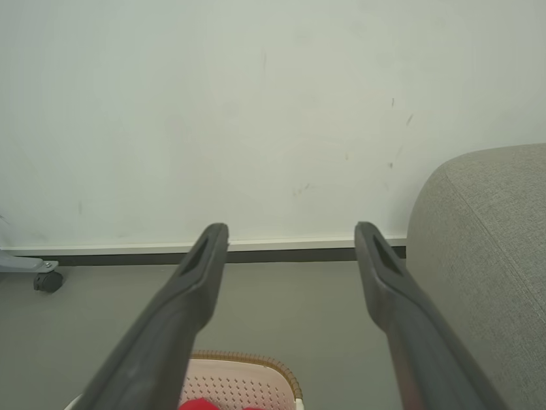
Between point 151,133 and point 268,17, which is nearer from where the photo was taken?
point 268,17

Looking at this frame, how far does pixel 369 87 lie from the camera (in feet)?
1.889

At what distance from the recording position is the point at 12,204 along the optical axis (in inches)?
33.88

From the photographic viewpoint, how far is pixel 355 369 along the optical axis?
53.5cm

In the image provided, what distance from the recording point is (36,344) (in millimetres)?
706

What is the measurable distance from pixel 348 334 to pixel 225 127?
0.481 m

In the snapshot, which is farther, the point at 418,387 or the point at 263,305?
the point at 263,305

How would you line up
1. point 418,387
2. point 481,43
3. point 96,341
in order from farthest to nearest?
point 96,341 → point 481,43 → point 418,387

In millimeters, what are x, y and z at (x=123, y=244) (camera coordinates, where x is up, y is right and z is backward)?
(-107, -395, -867)

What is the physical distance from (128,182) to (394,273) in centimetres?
77.8

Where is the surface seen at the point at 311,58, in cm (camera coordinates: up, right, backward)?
(25.9, 7.0, -57.1)

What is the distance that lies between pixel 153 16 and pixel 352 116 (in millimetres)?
394

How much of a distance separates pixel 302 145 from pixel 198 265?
57.8 centimetres

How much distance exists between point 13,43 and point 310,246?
729mm

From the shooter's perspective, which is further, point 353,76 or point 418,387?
point 353,76

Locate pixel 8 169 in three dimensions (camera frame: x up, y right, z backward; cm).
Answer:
(8.4, -63.5, -80.6)

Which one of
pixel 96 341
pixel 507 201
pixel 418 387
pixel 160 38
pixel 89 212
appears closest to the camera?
pixel 418 387

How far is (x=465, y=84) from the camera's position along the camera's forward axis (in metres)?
0.541

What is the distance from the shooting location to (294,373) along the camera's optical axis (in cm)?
55.4

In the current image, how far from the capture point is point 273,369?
423 mm

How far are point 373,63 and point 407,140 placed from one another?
0.518 feet

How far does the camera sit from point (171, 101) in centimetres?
65.5

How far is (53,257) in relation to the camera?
91.9cm
